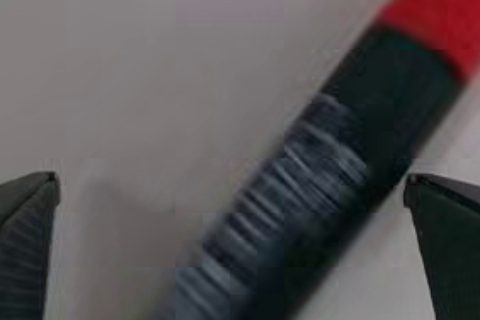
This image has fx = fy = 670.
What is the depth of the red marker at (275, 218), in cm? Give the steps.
Actual size ≈ 1.7 cm
Edges: (241, 192), (333, 263)
Apparent size = √((333 - 241)² + (263 - 192)²) = 116 px
Depth = focal length · actual size / apparent size = 670 · 1.7 / 116 = 9.8 cm
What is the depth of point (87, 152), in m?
0.11
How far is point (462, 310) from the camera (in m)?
0.08
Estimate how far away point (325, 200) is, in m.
0.10
